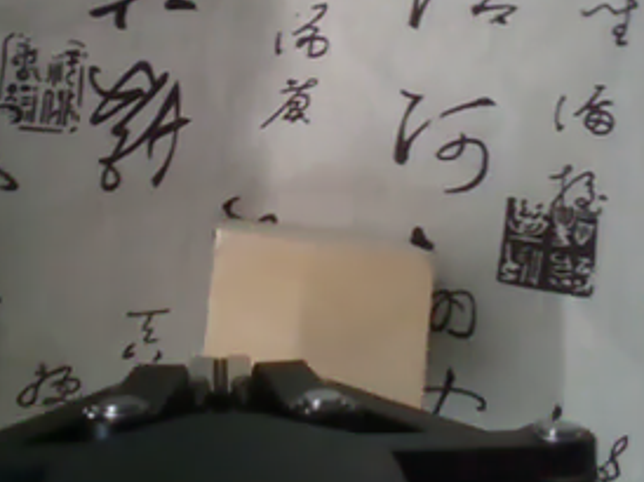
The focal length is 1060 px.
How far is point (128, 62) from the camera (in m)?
0.345
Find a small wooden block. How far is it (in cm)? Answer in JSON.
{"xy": [318, 297], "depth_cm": 28.5}
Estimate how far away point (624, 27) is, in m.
0.349
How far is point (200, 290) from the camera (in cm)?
34.0
